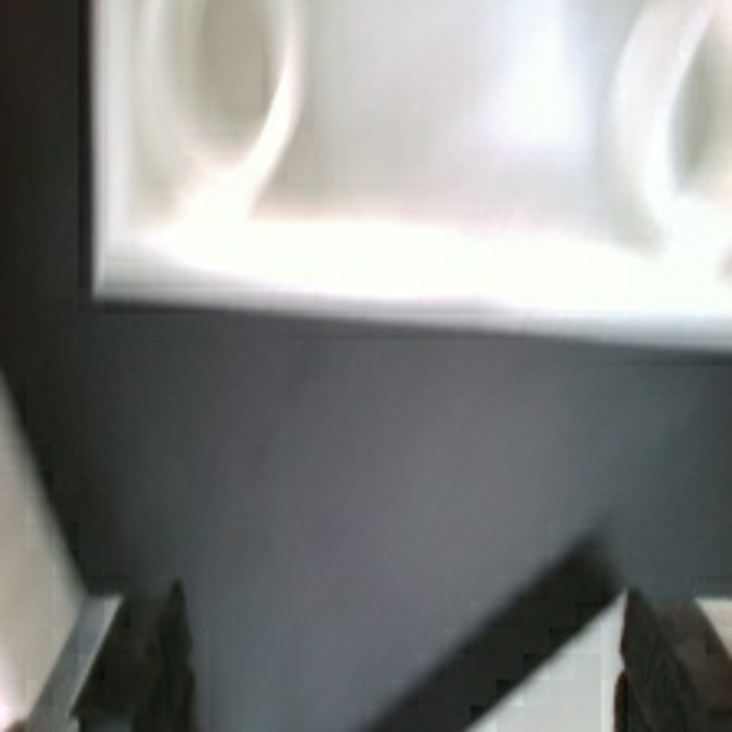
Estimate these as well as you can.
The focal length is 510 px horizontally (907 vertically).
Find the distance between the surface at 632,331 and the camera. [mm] 153 mm.
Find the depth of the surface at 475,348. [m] 0.151 m.
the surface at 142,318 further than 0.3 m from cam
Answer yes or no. No.
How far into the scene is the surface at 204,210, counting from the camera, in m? 0.140 m.
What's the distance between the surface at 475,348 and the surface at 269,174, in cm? 6.5 cm.
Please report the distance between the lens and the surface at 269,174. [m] 0.140 m.
